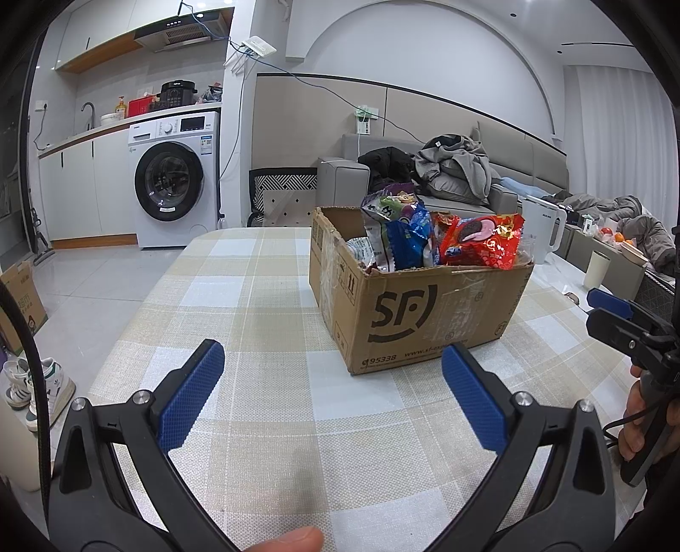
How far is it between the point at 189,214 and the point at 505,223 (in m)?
1.856

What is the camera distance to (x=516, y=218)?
9.46 inches

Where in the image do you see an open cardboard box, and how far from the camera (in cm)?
(425, 306), 23.1 cm

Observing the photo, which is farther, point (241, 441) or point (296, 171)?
point (296, 171)

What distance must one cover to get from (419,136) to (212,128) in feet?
6.537

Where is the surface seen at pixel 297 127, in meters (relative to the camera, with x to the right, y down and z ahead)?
(-0.326, -1.293, 2.168)

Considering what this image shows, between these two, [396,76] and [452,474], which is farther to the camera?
[396,76]

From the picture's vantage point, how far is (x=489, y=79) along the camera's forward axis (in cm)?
222.5

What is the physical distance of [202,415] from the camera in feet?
0.605

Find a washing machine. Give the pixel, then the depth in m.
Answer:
(174, 182), 1.547 m

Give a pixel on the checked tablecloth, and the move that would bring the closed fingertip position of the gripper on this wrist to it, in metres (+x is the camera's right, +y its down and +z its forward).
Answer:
[272,374], offset (-0.061, 0.075, 0.116)

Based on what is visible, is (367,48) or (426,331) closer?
(426,331)

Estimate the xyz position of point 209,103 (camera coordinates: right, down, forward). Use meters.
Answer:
(-0.826, -1.100, 1.368)

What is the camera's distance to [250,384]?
229 mm

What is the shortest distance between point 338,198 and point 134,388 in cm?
149.2

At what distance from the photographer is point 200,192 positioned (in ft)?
5.073

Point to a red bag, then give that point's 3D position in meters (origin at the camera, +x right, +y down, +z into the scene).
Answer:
[480, 249], at (0.158, -0.019, 0.248)

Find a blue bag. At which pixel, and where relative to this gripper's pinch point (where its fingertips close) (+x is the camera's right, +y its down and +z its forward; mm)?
[407, 242], offset (71, -58, 108)

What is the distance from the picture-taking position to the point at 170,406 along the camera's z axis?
0.062m

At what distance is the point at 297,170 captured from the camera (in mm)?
2248

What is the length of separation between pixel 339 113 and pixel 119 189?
6.778 ft

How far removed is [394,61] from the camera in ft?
6.673
